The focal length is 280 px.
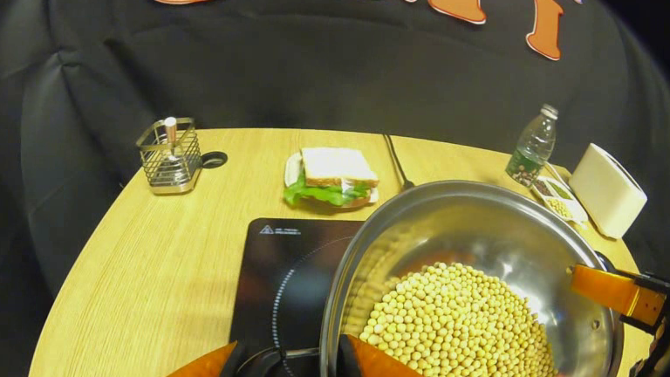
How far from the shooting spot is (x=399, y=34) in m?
0.448

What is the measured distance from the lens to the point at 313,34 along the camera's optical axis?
17.59 inches

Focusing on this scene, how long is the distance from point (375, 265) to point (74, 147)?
2.597ft

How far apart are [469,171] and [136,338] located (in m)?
0.637

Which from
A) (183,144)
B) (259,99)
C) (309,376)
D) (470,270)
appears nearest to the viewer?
(309,376)

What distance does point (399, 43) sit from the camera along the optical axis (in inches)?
18.14

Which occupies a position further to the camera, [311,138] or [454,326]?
[311,138]

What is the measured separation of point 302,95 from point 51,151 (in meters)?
0.638

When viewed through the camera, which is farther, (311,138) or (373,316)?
(311,138)

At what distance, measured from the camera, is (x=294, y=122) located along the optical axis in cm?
57.4

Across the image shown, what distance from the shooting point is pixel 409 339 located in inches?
6.67

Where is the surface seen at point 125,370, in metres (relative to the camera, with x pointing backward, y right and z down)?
(-0.146, -0.185, 0.186)

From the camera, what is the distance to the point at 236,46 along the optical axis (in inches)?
17.66

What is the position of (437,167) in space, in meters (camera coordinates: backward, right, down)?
(-0.528, 0.204, -0.050)

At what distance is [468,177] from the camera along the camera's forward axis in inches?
20.66

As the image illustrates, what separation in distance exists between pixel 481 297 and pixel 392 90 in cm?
46.1

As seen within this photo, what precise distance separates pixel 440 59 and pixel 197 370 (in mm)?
620

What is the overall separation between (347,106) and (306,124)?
9.8 centimetres

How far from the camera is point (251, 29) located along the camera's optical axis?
1.405 ft

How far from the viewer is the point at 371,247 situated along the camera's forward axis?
0.554 ft

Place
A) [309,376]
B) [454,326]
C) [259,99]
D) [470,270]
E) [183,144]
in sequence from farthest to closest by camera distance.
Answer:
[259,99], [183,144], [470,270], [454,326], [309,376]

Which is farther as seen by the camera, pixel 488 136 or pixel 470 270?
pixel 488 136

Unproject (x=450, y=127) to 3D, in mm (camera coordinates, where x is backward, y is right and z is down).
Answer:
(-597, 270, -163)
